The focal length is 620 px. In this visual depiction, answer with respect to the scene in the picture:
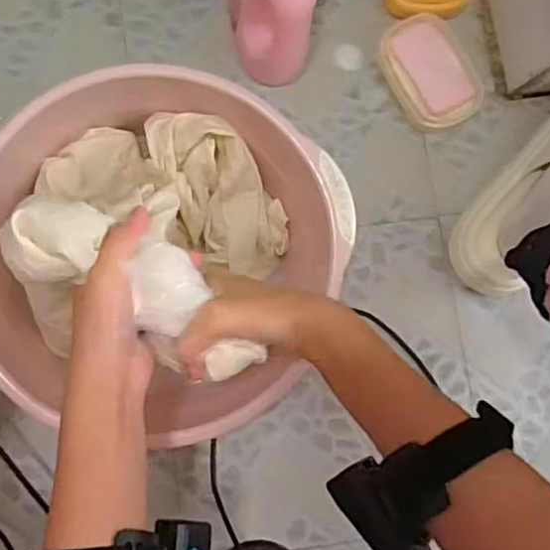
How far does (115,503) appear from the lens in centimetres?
33.9

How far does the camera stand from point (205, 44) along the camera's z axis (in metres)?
0.65

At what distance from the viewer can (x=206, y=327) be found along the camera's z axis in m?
0.40

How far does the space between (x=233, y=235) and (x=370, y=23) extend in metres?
0.29

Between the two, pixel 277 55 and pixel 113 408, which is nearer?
pixel 113 408

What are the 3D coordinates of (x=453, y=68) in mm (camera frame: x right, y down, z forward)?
(188, -220, 663)

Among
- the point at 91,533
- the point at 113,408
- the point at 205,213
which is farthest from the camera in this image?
the point at 205,213

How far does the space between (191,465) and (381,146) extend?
38.0 centimetres

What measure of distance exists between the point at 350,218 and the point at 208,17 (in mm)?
297

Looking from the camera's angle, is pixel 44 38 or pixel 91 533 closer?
pixel 91 533

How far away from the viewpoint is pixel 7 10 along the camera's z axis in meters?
0.62

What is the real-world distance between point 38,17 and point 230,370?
461mm

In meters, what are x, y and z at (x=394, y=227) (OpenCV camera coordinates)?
(0.122, -0.050, 0.652)

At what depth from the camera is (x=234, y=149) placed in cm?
54.3

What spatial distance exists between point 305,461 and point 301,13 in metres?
0.43

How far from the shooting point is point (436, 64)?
658mm

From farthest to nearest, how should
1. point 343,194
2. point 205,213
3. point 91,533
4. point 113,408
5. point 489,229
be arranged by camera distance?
point 489,229, point 205,213, point 343,194, point 113,408, point 91,533

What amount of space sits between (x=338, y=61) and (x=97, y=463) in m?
0.49

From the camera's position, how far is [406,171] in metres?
0.66

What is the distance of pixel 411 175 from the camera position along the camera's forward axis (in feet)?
2.18

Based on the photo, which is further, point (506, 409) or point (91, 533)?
point (506, 409)

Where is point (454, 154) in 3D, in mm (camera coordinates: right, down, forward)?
(185, -127, 657)

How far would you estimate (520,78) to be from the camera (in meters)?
0.66
